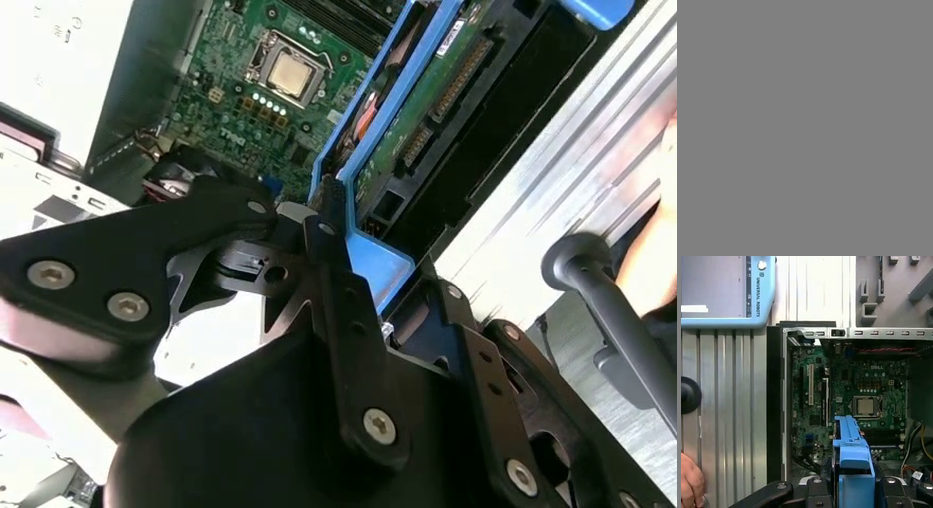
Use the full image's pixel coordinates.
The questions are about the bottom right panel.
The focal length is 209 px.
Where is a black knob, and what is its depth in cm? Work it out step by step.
Position in the image: (682, 395)
Endpoints: (685, 377), (685, 414)
Size in pixels = 414 - 377 = 37 px
Real size: about 8.3 cm
Depth = focal length * real size / size in pixels = 209 * 8.3 / 37 = 46.9 cm
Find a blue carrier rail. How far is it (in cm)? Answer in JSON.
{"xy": [854, 466], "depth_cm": 13.0}
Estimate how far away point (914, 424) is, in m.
0.460
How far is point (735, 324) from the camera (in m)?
0.422
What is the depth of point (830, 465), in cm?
14.3
